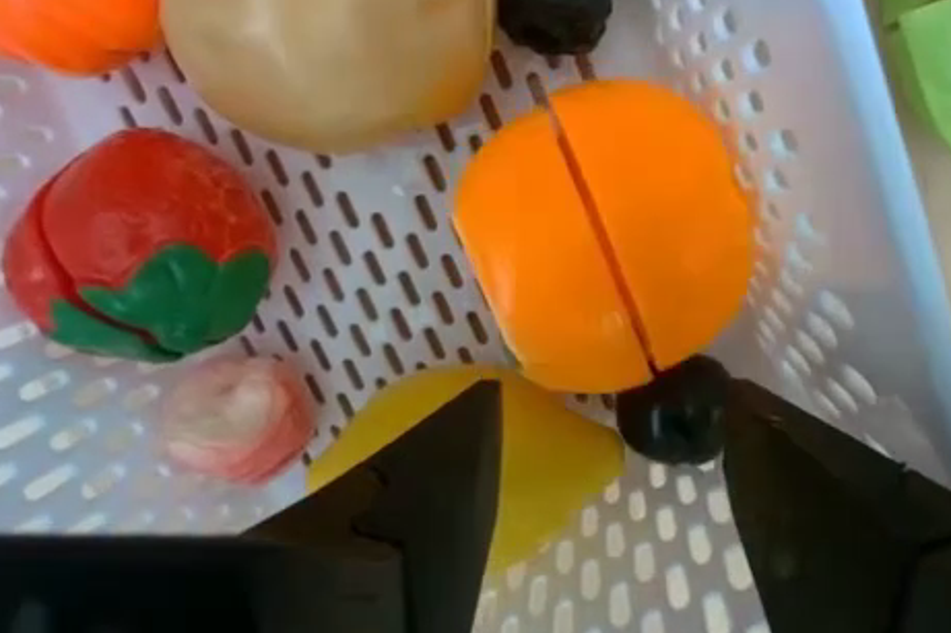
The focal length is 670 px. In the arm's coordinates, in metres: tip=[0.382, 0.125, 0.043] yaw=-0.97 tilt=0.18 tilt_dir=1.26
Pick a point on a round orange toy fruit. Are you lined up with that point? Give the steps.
Round orange toy fruit: pixel (599, 227)
Where the gripper would land: (616, 409)
Offset right in the picture: about -0.003 m
Offset up in the picture: about 0.030 m
Picture right, in the arm's axes = (cos(yaw), sin(yaw)) = (cos(-0.97), sin(-0.97)) = (0.565, -0.825)
Picture up, in the arm's axes = (-sin(yaw), cos(yaw)) = (0.825, 0.565)
Move = offset right * picture right + offset up * picture up = -0.003 * (0.565, -0.825) + 0.030 * (0.825, 0.565) = (0.023, 0.019) m
Target = tip + move = (0.382, 0.125) + (0.023, 0.019) = (0.405, 0.144) m
Distance to move = sqrt(0.023^2 + 0.019^2) = 0.030 m
Lined up (within 0.02 m)? 0.030 >= 0.02, so no
